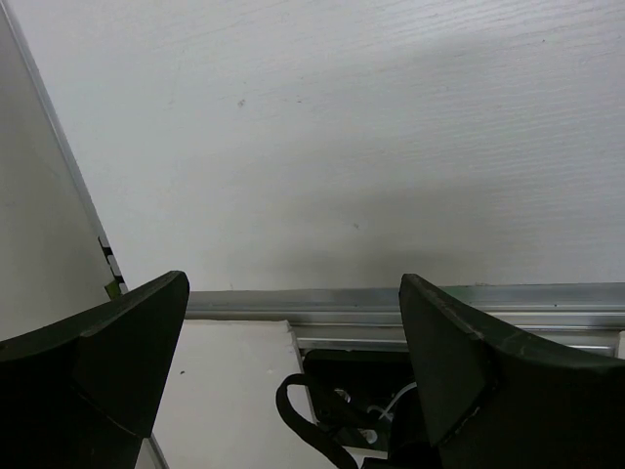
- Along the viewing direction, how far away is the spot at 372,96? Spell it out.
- Two hundred fifteen millimetres
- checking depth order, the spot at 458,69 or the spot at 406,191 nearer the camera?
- The spot at 458,69
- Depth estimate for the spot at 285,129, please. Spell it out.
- Two hundred thirty-seven millimetres
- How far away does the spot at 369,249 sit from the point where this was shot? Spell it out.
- Two hundred fifty-three millimetres
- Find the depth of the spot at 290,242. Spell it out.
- Two hundred sixty-nine millimetres
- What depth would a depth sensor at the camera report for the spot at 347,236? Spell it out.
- Two hundred fifty-four millimetres
